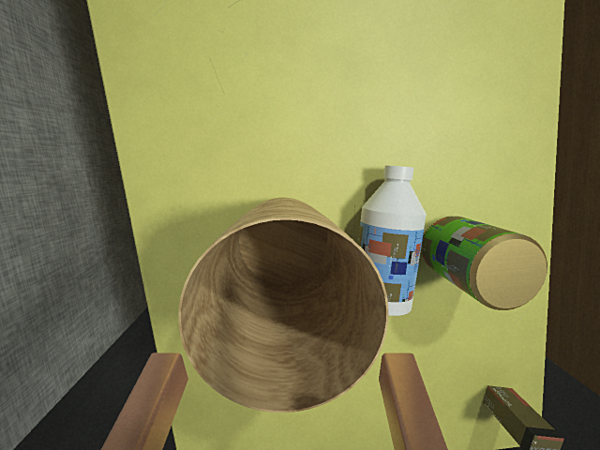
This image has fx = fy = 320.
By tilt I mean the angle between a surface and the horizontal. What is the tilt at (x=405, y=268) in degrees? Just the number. 16
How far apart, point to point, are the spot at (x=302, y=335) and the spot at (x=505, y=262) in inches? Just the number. 8
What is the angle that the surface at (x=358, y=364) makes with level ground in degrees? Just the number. 89
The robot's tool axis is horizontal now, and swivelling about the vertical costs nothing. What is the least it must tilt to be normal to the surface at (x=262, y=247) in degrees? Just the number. 90
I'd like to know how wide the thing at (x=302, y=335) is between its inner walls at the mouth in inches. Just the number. 5
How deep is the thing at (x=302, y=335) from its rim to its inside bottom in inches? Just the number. 8
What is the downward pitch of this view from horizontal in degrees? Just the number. 79
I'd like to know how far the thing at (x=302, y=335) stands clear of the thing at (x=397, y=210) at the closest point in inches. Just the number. 1
